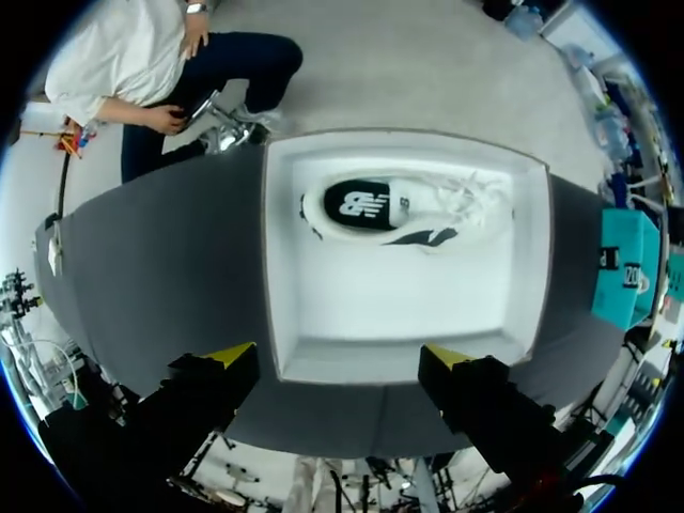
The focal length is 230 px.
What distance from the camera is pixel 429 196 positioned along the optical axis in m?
0.22

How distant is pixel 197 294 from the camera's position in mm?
358

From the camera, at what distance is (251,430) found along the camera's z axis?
16.24 inches

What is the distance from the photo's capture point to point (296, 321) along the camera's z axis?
1.111ft

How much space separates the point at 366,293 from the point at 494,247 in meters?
0.23

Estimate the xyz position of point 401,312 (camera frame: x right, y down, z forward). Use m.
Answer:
(0.092, 0.079, 0.335)

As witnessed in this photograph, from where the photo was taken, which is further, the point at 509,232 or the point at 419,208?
the point at 509,232

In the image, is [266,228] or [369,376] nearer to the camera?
[266,228]

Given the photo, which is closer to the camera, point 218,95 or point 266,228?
point 266,228

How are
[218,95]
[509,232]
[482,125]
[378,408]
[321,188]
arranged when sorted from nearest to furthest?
[321,188] → [509,232] → [378,408] → [218,95] → [482,125]

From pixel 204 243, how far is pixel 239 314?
14.0 centimetres

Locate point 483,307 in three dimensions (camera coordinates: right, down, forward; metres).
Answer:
(0.243, 0.078, 0.327)

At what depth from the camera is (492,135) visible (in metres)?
0.93

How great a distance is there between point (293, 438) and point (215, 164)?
1.986ft

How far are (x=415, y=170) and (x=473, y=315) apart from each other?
0.842 feet

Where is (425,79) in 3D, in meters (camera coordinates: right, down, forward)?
(0.476, -1.031, 0.900)

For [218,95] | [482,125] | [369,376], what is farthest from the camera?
[482,125]

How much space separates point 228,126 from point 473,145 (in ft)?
3.73

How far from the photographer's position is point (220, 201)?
330 mm

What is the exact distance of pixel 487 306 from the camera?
32.6cm

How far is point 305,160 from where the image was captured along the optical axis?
1.000 ft

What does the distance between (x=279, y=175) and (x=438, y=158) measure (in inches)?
8.80

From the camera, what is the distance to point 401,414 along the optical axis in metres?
0.37
